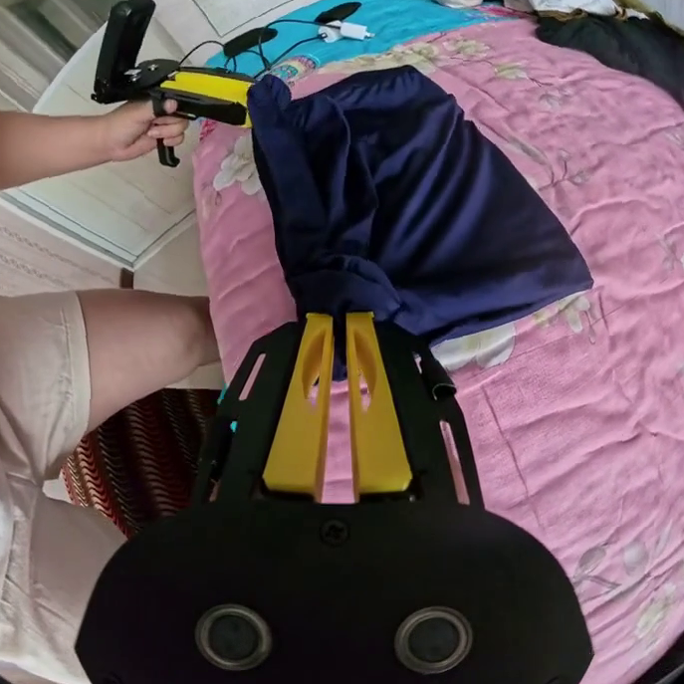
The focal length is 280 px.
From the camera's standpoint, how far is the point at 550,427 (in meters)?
0.167

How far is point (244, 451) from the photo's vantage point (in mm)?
67

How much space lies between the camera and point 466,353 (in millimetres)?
195

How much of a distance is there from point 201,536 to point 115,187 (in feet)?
4.723

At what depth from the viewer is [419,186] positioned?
0.660ft

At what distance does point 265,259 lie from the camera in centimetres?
27.2

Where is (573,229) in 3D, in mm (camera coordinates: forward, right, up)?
(182, 204, 91)

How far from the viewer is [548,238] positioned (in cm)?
17.5

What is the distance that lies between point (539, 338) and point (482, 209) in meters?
0.108

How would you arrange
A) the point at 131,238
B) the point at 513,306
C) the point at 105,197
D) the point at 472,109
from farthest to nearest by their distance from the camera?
the point at 131,238
the point at 105,197
the point at 472,109
the point at 513,306

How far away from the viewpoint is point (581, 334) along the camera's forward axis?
169 millimetres

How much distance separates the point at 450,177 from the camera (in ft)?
0.658

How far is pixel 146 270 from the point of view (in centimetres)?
131.9

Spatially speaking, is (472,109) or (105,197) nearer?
(472,109)

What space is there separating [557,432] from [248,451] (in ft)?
0.684

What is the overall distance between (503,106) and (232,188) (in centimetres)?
36.0

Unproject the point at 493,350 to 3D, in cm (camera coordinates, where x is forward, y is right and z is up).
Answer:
(18.8, 11.0, -0.8)

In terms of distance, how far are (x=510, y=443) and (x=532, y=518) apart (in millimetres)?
65

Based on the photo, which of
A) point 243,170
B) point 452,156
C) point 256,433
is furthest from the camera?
point 243,170

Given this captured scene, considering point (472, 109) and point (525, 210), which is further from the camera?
point (472, 109)

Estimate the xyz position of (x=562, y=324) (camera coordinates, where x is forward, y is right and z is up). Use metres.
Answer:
(0.174, 0.166, 0.009)

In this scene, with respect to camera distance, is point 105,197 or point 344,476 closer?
point 344,476

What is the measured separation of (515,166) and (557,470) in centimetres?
26.7
